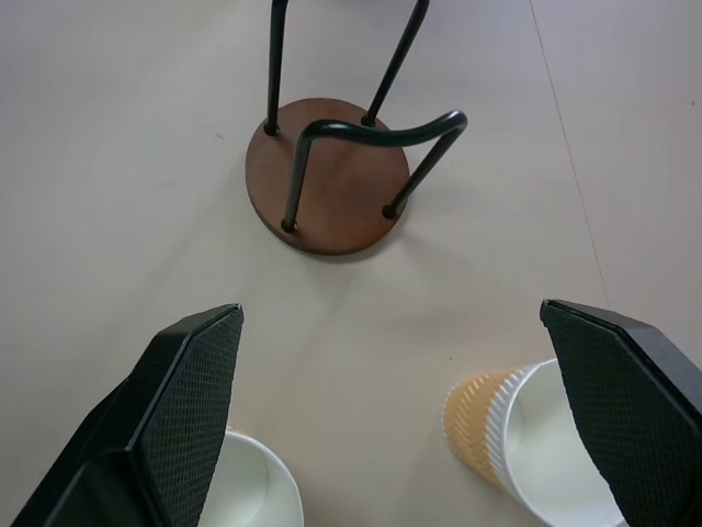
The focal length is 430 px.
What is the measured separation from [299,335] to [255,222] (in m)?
0.07

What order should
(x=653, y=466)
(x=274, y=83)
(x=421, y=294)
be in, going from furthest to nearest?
(x=421, y=294) > (x=274, y=83) > (x=653, y=466)

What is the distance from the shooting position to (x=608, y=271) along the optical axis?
31.4 centimetres

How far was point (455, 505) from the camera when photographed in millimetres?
246

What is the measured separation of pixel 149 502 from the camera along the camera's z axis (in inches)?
2.33

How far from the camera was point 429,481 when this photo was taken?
0.25 m

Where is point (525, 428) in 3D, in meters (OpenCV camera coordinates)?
(0.111, 0.101, 0.264)

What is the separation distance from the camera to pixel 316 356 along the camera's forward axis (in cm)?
24.8

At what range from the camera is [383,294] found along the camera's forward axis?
0.876 ft

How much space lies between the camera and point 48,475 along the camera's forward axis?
5.4cm

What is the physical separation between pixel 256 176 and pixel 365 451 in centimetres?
17.3

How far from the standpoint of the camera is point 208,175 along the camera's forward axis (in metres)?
0.26

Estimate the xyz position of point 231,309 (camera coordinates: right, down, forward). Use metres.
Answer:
(-0.025, 0.010, 0.097)

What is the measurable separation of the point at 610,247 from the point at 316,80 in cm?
24.7

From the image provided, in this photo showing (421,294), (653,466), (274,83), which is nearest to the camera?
(653,466)

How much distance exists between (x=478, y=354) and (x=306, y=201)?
0.472 feet

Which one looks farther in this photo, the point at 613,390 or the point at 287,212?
the point at 287,212

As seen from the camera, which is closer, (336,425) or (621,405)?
(621,405)

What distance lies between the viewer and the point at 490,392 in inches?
8.21

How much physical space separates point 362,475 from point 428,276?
0.12m

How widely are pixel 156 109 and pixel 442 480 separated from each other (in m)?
0.28

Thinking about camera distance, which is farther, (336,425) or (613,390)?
(336,425)

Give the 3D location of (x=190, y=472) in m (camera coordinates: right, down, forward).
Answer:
(-0.025, 0.034, 0.069)
